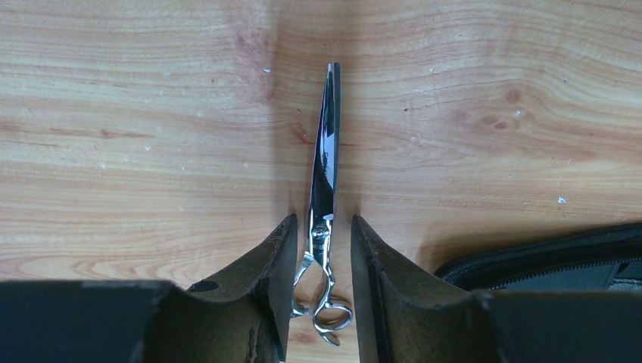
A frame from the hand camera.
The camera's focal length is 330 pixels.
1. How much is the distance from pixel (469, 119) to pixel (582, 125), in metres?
0.044
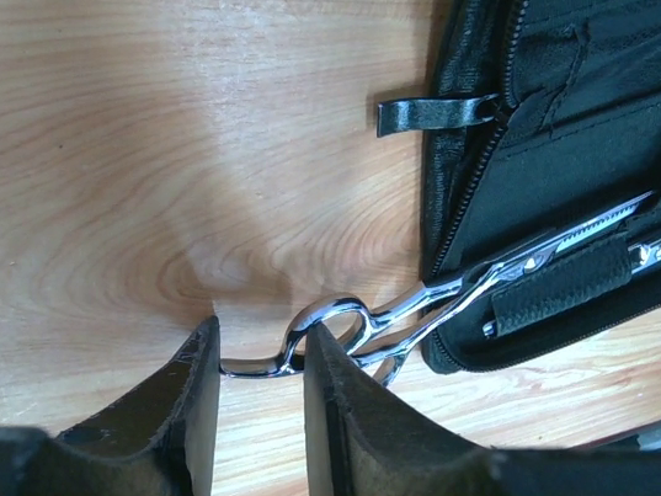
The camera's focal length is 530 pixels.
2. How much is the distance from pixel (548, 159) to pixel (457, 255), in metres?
0.037
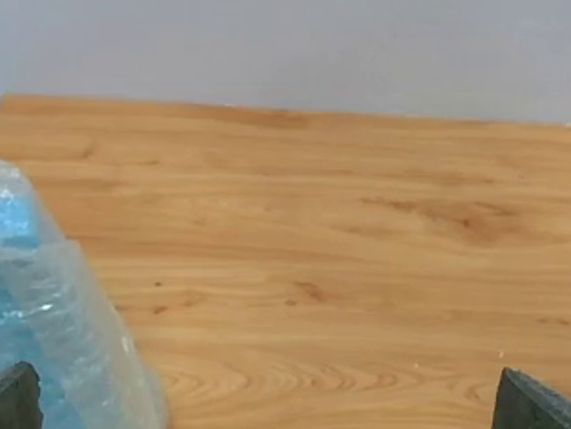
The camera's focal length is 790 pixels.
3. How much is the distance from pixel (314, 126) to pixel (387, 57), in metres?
0.091
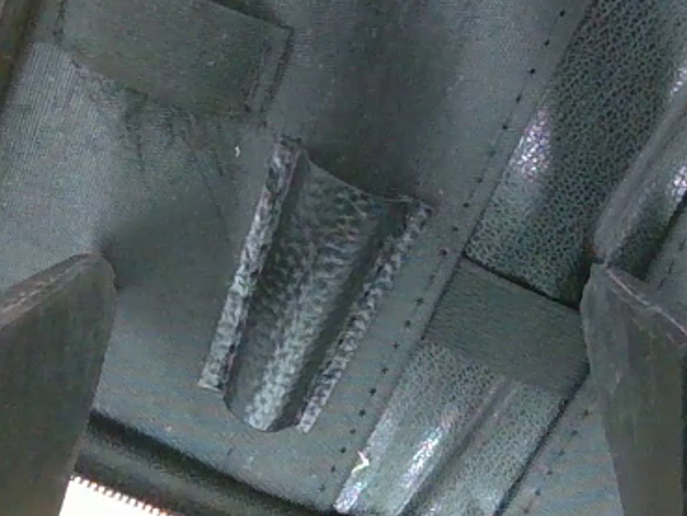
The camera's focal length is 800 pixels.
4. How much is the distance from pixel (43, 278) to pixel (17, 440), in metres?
0.029
